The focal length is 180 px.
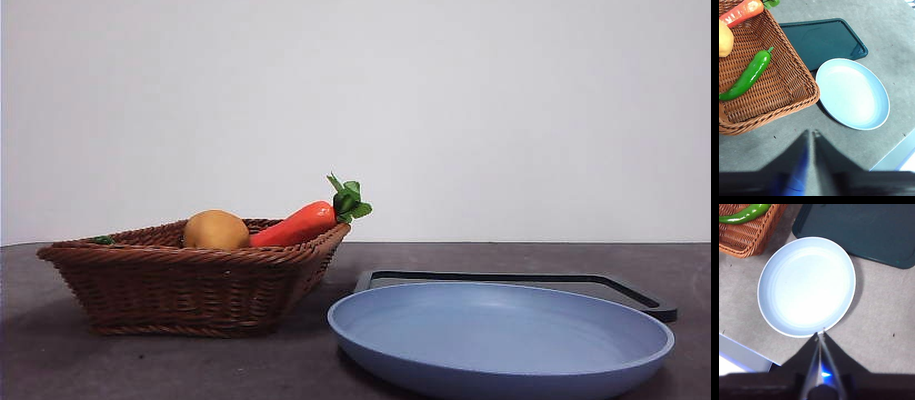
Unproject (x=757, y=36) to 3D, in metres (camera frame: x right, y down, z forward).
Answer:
(-0.140, -0.144, 0.435)

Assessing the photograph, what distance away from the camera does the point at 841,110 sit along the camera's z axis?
0.424 metres

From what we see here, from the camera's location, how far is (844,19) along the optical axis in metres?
0.630

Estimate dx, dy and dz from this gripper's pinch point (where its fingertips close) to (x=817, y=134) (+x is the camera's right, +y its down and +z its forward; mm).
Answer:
(4, 44, 253)

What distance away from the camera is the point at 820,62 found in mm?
479

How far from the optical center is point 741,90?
33.1 cm

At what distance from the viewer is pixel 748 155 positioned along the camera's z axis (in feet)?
1.012

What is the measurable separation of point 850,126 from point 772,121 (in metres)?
0.164

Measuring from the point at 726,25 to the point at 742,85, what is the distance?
12.6 centimetres

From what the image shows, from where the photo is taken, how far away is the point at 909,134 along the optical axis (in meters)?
0.470

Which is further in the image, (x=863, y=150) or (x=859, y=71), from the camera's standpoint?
(x=859, y=71)

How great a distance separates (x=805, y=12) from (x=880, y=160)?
18.06 inches

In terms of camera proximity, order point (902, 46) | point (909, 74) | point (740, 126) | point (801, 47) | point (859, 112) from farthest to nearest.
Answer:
1. point (902, 46)
2. point (909, 74)
3. point (801, 47)
4. point (859, 112)
5. point (740, 126)

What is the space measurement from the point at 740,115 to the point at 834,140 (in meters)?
0.189

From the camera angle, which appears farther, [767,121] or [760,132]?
[760,132]

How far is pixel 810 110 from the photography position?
397 millimetres

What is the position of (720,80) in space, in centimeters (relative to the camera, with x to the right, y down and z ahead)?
(-18.4, -3.3, 35.1)

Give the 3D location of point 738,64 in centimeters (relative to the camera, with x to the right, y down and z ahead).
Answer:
(-16.3, -6.9, 38.3)

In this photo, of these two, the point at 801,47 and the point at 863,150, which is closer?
the point at 863,150

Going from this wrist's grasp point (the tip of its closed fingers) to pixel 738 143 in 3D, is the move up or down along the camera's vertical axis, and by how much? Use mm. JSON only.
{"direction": "down", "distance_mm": 47}

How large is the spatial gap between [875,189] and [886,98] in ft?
1.497

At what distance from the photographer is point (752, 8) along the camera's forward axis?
399mm

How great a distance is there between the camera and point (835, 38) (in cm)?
55.6

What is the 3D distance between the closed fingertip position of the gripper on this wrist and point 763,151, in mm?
226

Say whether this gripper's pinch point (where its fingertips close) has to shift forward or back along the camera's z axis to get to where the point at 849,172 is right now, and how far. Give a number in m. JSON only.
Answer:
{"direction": "back", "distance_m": 0.065}

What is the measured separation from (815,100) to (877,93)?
220mm

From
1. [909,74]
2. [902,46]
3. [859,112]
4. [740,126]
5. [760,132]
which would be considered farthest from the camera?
[902,46]
